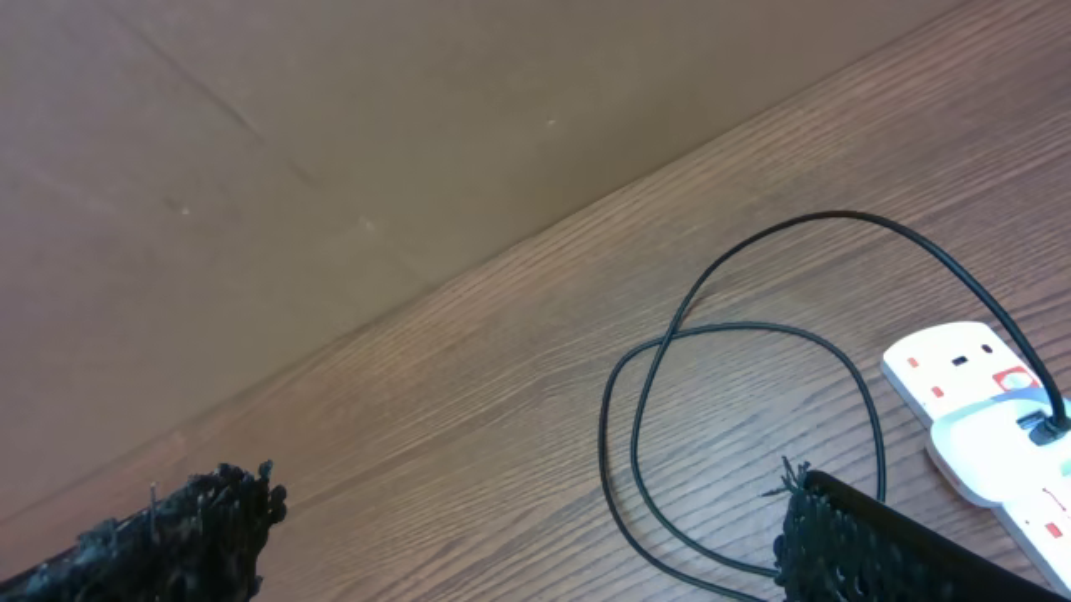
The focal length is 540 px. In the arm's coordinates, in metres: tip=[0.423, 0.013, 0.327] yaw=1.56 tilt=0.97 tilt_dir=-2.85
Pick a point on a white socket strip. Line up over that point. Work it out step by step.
White socket strip: pixel (954, 370)
Going straight down, the gripper lands at: (729, 560)
Gap right in the picture ≈ 0.154 m
Gap up in the picture ≈ 0.105 m
Picture right, in the arm's axes = (cos(yaw), sin(yaw)) = (cos(1.56), sin(1.56)) = (0.011, 1.000)
Picture up, in the arm's axes = (-sin(yaw), cos(yaw)) = (-1.000, 0.011)
Move = gap right × picture right + gap up × picture up = 0.154 × (0.011, 1.000) + 0.105 × (-1.000, 0.011) = (-0.103, 0.155) m
Target = tip + move = (0.423, 0.013) + (-0.103, 0.155) = (0.320, 0.168) m
Distance to move = √((-0.103)² + 0.155²) = 0.186 m
Already lined up (within 0.02 m)? 0.186 ≥ 0.02, so no
